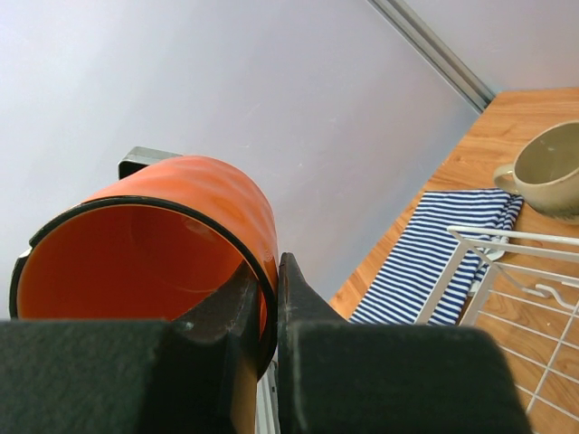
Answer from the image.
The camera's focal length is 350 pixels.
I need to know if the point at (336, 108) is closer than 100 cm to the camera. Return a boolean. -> True
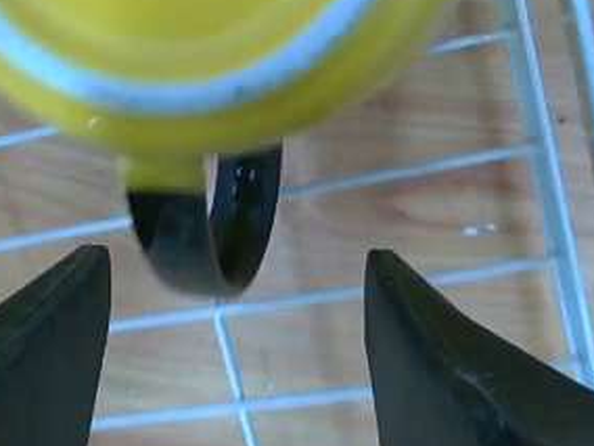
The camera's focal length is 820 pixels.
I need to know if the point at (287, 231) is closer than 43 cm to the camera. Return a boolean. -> True
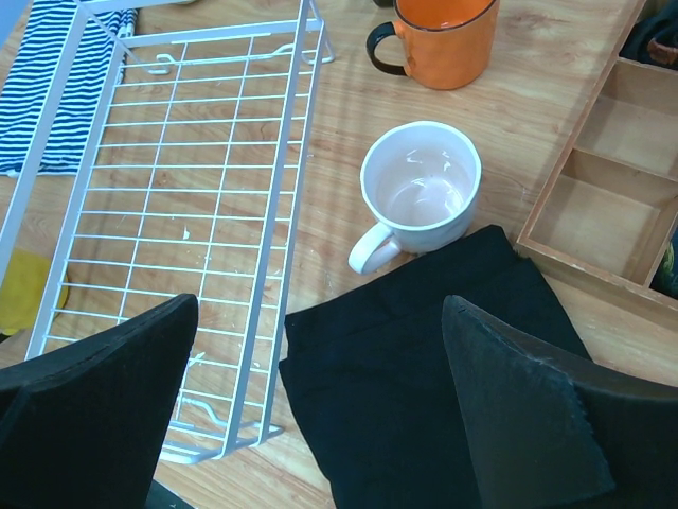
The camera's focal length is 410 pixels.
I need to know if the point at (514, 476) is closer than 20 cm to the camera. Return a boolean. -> True
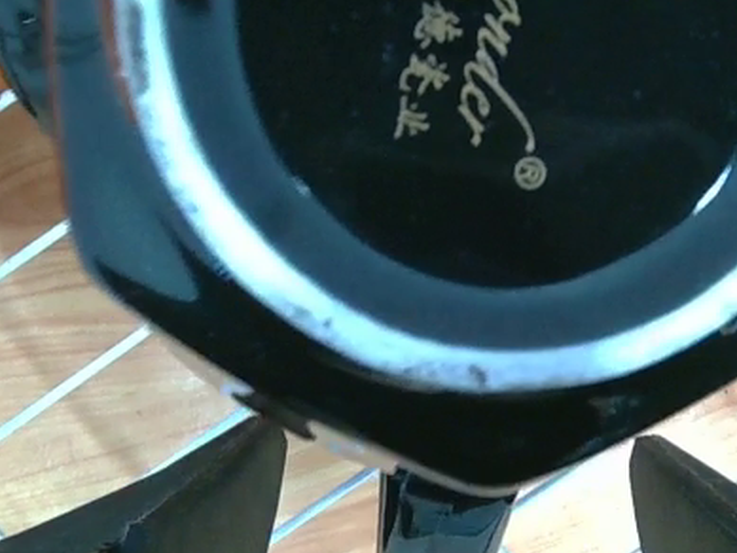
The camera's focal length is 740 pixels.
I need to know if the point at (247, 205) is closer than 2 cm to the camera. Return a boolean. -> False
